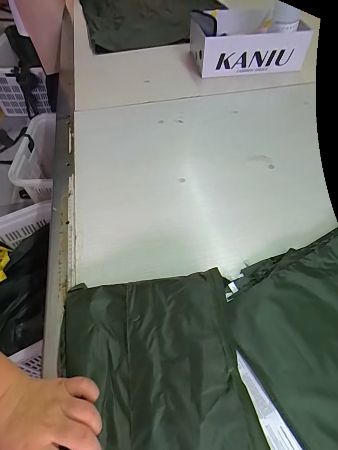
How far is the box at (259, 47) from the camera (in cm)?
110.1
